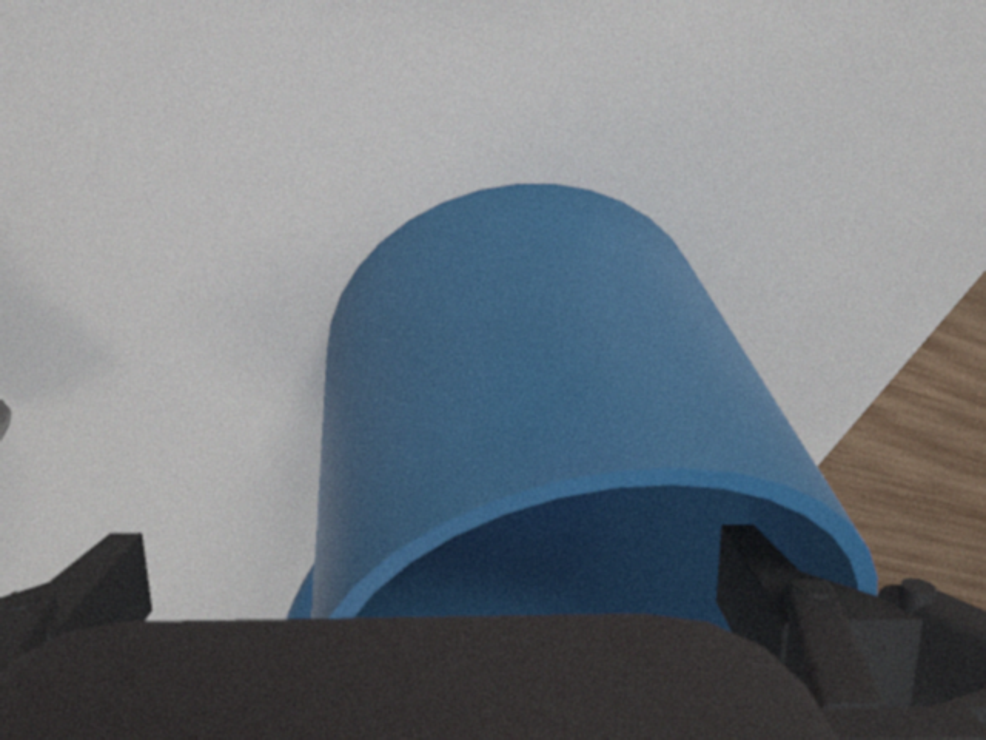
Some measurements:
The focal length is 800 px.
1. How far from the tips of my gripper is the mug at (541, 403)?
A) 49 millimeters
B) 75 millimeters
A
2. I want to know how far the spot at pixel (59, 121) is from the camera.
A) 244 millimeters
B) 83 millimeters
C) 143 millimeters
C
3. Along the gripper's pointing direction, would the spot at pixel (670, 489) lie beyond a 76 millimeters advance?
A) Yes
B) No
B
4. What is the full left/right, up/down, forward/back move of the jaws toward the spot at pixel (211, 145)?
A) left: 42 millimeters, up: 73 millimeters, forward: 26 millimeters
B) right: 42 millimeters, up: 73 millimeters, forward: 26 millimeters
C) left: 42 millimeters, down: 73 millimeters, forward: 26 millimeters
D) right: 42 millimeters, down: 73 millimeters, forward: 26 millimeters
A
